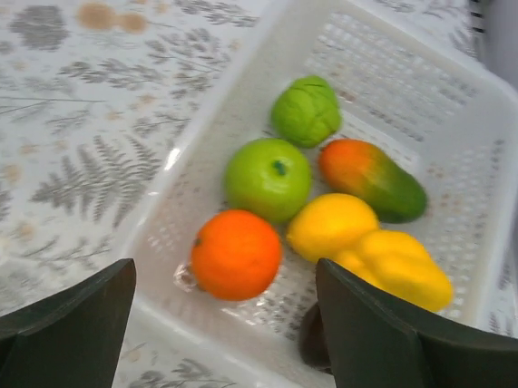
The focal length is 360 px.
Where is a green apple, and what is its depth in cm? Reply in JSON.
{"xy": [267, 176], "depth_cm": 29.6}
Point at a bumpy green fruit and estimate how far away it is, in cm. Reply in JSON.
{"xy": [305, 117], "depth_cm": 33.0}
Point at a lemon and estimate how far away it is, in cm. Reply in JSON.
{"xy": [333, 221], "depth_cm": 29.8}
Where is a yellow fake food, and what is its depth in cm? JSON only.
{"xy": [387, 258], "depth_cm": 26.3}
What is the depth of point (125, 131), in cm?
36.4
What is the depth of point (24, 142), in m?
0.342
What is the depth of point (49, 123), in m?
0.352
